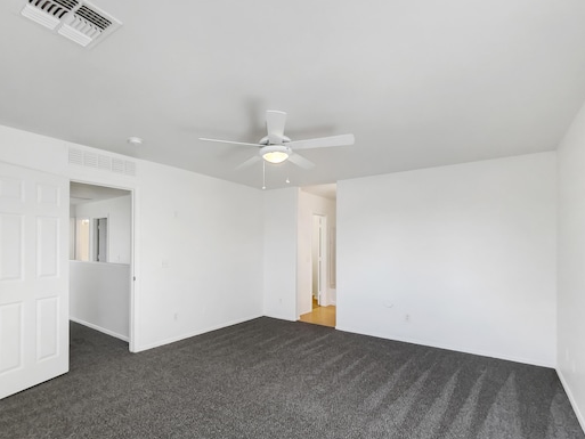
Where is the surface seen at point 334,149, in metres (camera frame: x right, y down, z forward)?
(0.48, -0.80, 3.56)

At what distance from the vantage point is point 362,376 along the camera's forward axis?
10.4 feet

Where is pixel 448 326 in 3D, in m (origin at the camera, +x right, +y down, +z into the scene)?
(2.15, 1.51, 4.20)

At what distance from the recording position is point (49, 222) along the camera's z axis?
9.56 feet

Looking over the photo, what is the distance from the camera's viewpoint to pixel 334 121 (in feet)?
9.09

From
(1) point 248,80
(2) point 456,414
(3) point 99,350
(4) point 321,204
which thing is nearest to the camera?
(1) point 248,80

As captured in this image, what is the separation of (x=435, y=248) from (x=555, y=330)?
5.12ft

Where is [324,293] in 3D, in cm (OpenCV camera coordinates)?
(74, 182, 715)

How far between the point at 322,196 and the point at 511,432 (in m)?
5.16

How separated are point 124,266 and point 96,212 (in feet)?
6.73

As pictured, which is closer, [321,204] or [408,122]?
[408,122]

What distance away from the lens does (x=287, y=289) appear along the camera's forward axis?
221 inches

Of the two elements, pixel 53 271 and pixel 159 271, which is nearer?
pixel 53 271

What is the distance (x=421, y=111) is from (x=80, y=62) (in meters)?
2.57

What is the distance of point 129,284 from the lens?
4134mm

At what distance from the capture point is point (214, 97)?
7.57ft

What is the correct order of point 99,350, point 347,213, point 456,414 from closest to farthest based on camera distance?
point 456,414 → point 99,350 → point 347,213

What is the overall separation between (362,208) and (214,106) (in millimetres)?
3193

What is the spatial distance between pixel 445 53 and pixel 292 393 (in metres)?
2.92

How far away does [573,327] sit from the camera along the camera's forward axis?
2.91 meters

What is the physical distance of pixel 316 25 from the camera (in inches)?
64.3

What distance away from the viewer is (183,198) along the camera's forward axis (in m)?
4.43

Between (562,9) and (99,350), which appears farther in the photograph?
(99,350)
